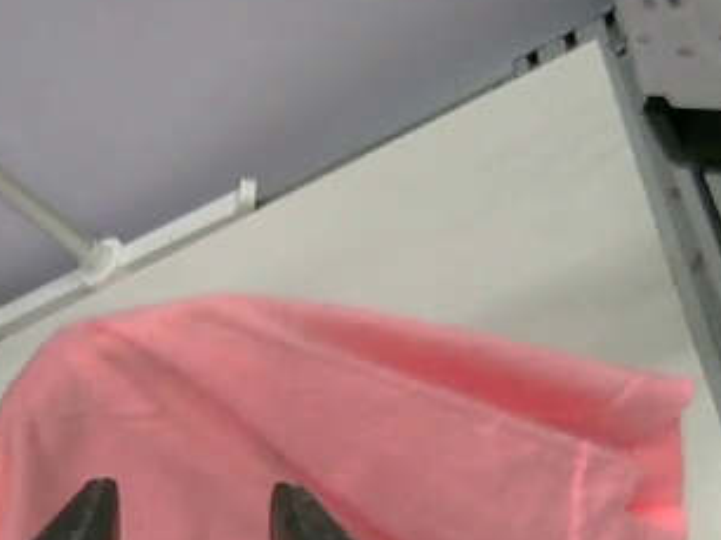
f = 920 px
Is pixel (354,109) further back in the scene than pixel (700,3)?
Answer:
Yep.
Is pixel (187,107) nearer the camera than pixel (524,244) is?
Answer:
Nope.
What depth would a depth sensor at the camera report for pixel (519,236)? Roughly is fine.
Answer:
Approximately 645mm.
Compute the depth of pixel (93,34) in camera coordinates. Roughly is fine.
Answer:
Approximately 776mm.
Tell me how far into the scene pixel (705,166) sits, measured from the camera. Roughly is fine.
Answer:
Approximately 471mm.
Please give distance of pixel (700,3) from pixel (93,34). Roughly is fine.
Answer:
Approximately 535mm.
